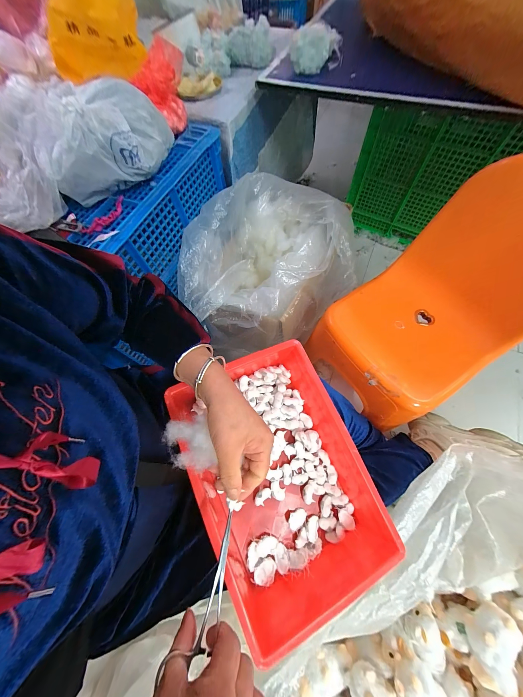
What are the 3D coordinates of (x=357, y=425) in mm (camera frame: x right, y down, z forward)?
(234, 188, 554)

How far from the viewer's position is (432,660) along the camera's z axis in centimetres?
44.2

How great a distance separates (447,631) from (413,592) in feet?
0.460

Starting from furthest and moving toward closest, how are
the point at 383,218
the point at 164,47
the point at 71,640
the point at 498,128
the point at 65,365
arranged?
the point at 383,218, the point at 498,128, the point at 164,47, the point at 71,640, the point at 65,365

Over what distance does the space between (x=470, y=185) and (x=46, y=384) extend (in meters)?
0.738

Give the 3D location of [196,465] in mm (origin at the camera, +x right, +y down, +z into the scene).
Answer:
(-74, 133, 258)

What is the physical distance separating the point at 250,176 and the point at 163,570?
0.832m

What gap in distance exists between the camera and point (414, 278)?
0.586 m

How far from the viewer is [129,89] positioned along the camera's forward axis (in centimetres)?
40.8

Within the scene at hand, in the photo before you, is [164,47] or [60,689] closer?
[60,689]

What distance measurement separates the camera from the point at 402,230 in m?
1.020

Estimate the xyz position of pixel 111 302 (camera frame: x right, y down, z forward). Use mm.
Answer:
(-190, -58, 289)

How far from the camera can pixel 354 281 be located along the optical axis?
671 millimetres

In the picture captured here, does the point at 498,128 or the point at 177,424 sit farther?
the point at 498,128

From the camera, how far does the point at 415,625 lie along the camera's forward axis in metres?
0.457

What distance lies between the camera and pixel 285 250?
704 millimetres

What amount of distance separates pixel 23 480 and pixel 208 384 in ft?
0.557

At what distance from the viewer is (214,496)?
0.387 metres

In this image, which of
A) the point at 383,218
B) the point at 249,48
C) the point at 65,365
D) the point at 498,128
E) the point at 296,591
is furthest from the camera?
the point at 383,218

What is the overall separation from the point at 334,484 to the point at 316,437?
0.092 metres

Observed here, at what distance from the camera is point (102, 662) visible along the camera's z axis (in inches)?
19.82

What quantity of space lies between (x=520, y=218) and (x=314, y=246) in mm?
409

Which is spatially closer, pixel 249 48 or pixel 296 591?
pixel 296 591
